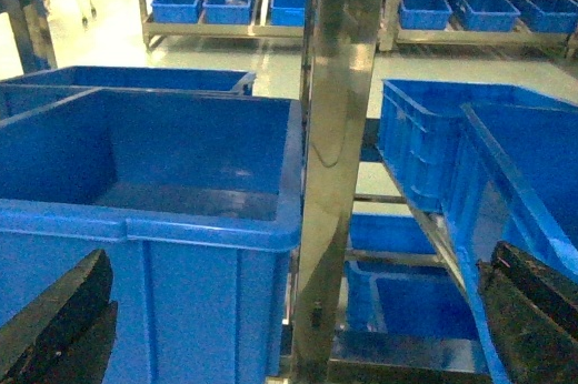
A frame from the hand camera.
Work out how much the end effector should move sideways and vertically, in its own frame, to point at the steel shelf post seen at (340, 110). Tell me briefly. Go 1.8 in right and 2.1 in down.
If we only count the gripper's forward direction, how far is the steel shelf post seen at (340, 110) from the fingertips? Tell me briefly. Looks like 8.1 in.
